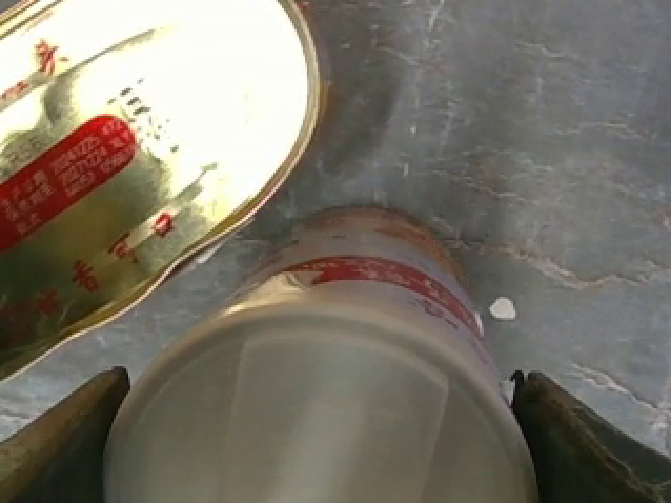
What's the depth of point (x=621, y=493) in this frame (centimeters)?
9.3cm

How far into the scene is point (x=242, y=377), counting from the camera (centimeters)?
11.7cm

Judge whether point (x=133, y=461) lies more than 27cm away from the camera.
no

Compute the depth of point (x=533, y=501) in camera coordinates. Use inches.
4.8in

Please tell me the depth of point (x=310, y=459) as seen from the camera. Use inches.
4.6in

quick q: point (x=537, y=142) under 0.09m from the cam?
no

